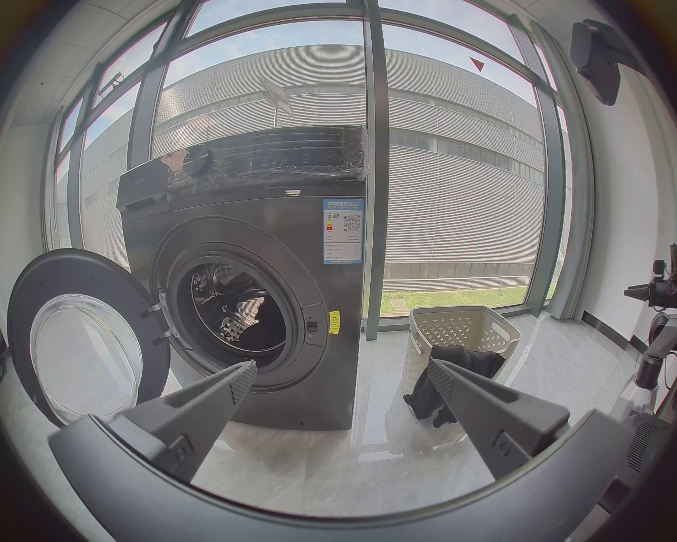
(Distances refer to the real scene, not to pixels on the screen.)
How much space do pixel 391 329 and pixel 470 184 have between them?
39.11 inches

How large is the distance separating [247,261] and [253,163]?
17.4cm

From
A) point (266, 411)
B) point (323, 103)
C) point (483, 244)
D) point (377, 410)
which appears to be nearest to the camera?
point (266, 411)

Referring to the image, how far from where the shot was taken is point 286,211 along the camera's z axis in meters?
0.292

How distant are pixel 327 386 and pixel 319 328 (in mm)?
185

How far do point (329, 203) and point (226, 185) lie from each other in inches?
7.16

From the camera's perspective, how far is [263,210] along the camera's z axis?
289 mm

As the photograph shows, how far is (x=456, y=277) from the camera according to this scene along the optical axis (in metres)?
1.066

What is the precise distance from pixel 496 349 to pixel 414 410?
16.37 inches

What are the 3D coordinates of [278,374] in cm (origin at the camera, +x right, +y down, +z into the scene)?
(-15.0, 26.3, 41.4)

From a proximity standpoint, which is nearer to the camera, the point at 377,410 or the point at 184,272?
the point at 184,272

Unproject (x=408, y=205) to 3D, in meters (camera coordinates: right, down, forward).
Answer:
(0.377, -0.346, 0.913)

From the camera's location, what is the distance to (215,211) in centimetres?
28.6

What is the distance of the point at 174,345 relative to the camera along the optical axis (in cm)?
38.9

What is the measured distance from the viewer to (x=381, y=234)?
82.9cm

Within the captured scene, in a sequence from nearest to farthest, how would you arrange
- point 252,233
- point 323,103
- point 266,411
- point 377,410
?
point 252,233, point 266,411, point 377,410, point 323,103

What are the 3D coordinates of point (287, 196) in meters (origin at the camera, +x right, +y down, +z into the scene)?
(-0.082, -0.122, 0.283)

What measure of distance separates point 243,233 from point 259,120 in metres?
0.850

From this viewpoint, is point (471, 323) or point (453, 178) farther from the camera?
point (453, 178)

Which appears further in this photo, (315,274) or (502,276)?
(502,276)

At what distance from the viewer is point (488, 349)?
23.10 inches

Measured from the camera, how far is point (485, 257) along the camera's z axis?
1023mm

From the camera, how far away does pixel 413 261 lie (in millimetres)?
1018
